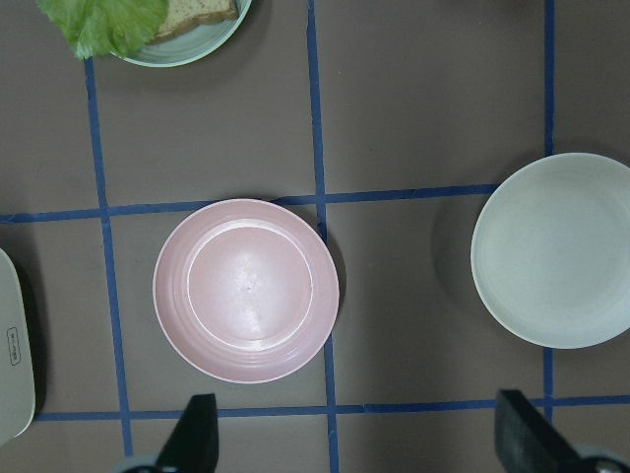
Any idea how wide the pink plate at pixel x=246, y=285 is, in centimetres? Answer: I'd put it at 20.3 centimetres.
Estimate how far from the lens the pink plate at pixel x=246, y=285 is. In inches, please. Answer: It's roughly 20.2 inches from the lens.
